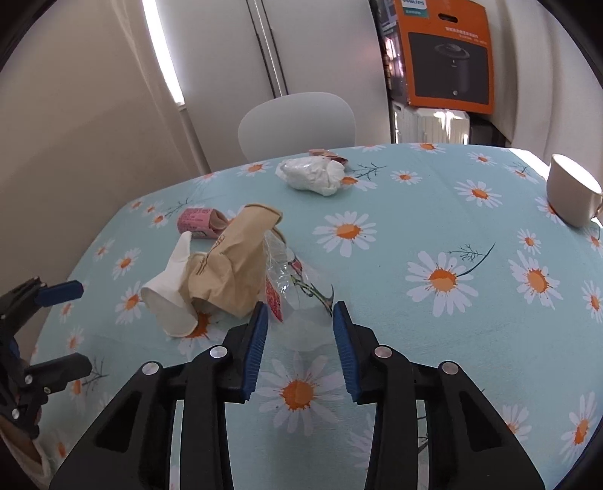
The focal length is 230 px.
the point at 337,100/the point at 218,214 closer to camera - The point at 218,214.
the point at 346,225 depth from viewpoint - 220 mm.
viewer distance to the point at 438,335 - 125 mm.
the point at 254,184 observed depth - 332 mm.
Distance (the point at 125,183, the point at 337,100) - 675 mm.
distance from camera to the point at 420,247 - 181 mm.
